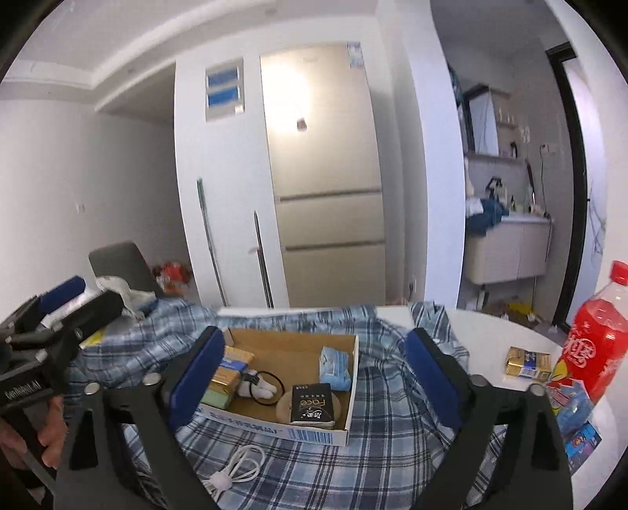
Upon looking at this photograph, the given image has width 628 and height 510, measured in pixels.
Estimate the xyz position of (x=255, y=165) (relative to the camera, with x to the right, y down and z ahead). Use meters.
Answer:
(-0.408, -0.686, 1.591)

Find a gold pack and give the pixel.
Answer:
[528, 363]

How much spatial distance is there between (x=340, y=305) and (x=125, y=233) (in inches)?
105.69

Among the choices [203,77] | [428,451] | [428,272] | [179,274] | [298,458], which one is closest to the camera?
[428,451]

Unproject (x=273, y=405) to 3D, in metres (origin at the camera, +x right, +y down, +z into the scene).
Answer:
(-0.054, 0.196, 0.287)

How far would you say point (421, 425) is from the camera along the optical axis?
8.67 inches

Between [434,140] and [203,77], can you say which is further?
[203,77]

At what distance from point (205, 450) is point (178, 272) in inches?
117.52

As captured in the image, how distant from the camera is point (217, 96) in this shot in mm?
1429

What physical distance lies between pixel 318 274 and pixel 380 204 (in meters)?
0.47

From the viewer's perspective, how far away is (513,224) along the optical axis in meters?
1.07

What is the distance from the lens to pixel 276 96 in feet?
3.21

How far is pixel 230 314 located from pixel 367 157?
0.92 m

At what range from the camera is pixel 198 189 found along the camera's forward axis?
1671 mm

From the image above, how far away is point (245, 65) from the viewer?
1333 mm

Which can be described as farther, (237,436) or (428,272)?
(428,272)

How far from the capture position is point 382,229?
114.0 centimetres

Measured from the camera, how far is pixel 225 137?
1.54m

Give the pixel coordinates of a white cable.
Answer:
(236, 469)

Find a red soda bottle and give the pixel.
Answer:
(597,345)

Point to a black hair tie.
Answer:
(261, 387)
